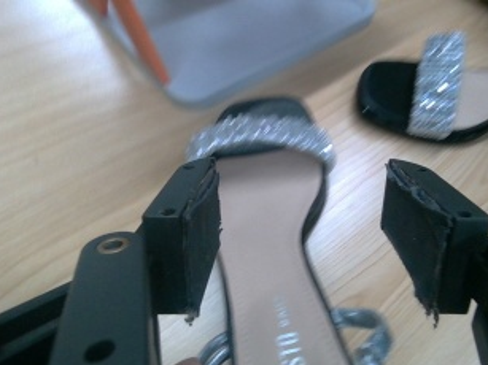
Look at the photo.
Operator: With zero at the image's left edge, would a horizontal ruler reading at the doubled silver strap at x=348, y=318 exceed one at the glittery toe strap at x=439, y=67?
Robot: No
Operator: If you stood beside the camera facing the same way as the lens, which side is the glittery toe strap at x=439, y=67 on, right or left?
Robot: Right
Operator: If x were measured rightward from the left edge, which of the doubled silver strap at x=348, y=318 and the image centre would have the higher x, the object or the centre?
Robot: The object
